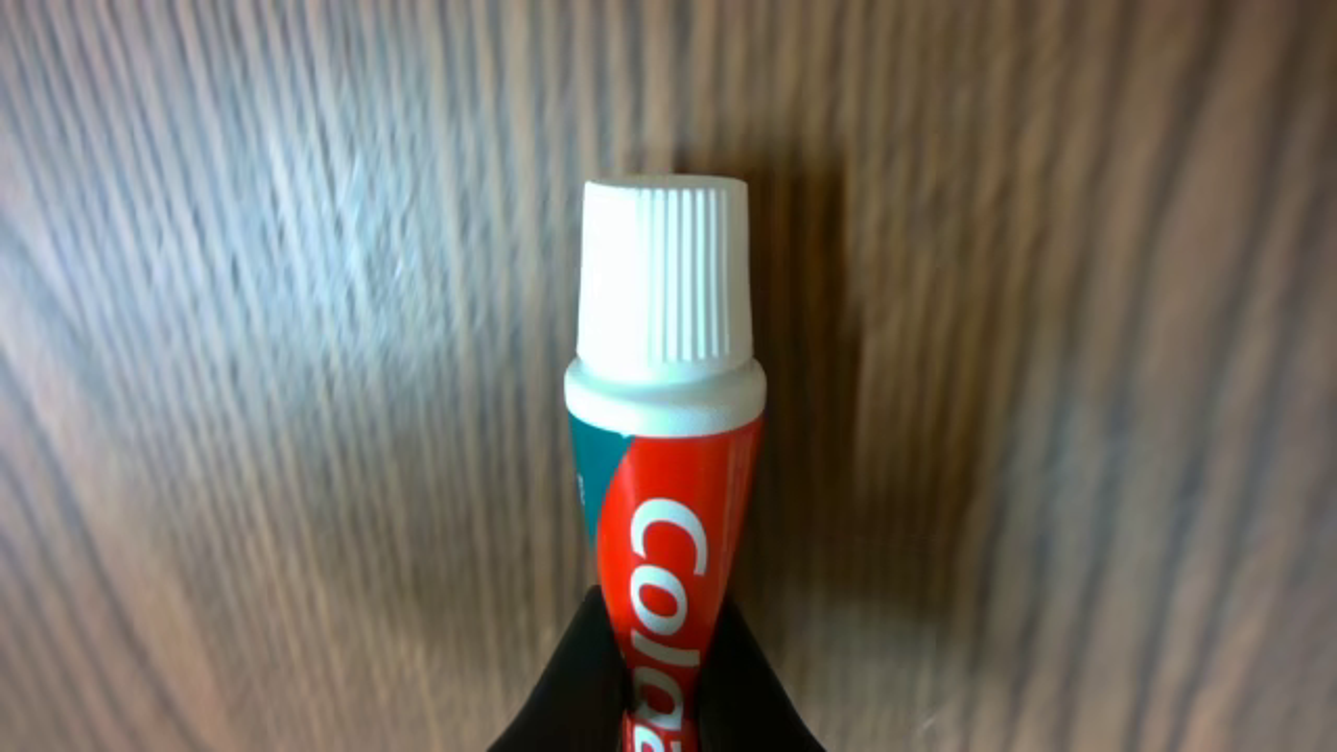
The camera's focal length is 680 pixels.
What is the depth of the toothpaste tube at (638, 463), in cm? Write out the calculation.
Physical size ≈ 1.7 cm
Edge pixels: (577, 463), (751, 463)
Apparent size = 751 - 577 = 174 px
Distance from the camera = focal length · physical size / apparent size = 680 · 1.7 / 174 = 6.6 cm
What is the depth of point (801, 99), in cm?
7.3
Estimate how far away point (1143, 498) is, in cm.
8.3
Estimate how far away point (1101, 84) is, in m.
0.07
